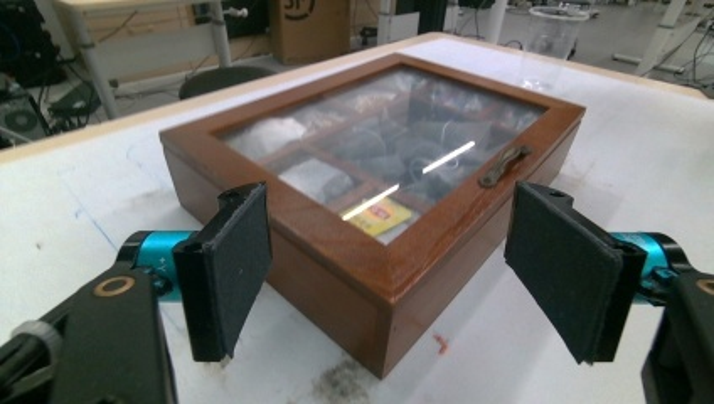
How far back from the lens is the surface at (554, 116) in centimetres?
Approx. 27.9 centimeters
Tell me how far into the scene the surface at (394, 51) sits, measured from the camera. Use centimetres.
Approx. 68.1 centimeters
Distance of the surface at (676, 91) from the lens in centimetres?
Approx. 57.1 centimeters
